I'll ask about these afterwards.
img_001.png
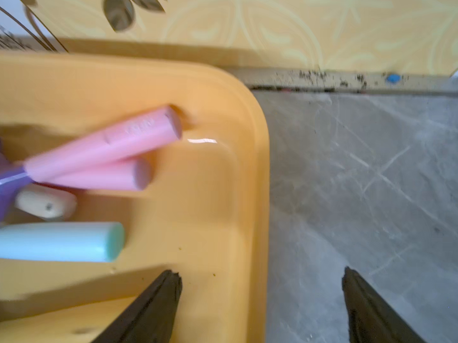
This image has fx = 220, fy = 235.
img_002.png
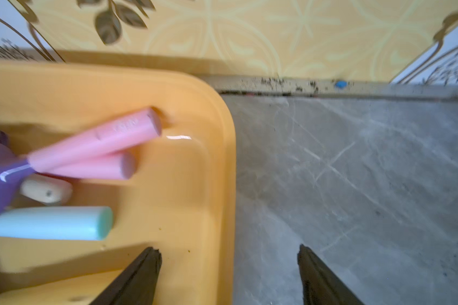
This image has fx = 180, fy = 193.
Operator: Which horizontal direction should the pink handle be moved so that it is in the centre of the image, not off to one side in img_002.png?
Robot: Right
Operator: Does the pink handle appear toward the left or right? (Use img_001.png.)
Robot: Left
